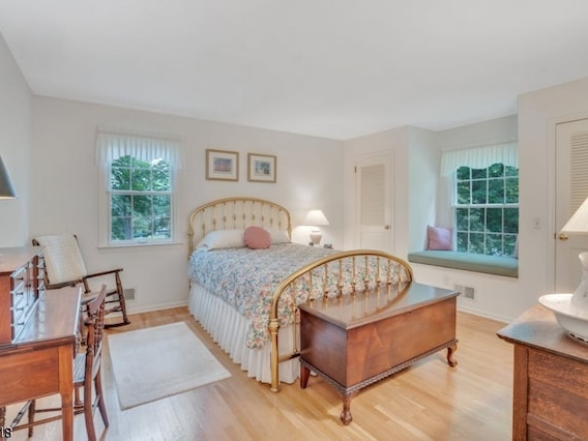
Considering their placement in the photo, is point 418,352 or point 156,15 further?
point 418,352

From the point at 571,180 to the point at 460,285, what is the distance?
1.61 metres

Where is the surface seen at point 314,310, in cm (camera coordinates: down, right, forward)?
(59, 13, 212)

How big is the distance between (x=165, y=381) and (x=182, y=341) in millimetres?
705

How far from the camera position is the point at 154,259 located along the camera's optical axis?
12.9 feet

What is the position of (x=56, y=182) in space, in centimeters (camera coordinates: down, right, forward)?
(-40, -254, 341)

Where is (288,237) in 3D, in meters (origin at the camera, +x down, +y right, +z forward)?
(0.25, -0.09, 4.78)

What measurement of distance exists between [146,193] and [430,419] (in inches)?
142

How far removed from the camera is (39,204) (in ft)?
10.9

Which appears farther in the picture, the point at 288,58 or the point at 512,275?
the point at 512,275

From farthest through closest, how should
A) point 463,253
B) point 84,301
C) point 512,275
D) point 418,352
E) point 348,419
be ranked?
point 463,253 → point 512,275 → point 84,301 → point 418,352 → point 348,419

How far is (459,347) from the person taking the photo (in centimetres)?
296

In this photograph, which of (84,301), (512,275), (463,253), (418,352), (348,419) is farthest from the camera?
(463,253)

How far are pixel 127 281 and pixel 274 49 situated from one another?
301 cm

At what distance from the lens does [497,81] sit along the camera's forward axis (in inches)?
121

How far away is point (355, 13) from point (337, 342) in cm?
199

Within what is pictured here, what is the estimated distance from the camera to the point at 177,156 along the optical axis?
4007mm

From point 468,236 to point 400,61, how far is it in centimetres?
301

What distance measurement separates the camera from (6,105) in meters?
2.30

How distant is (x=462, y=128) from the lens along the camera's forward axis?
4618mm

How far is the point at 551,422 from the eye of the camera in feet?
3.47

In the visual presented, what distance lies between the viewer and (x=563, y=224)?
3.17 metres

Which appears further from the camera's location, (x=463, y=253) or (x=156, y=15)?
(x=463, y=253)
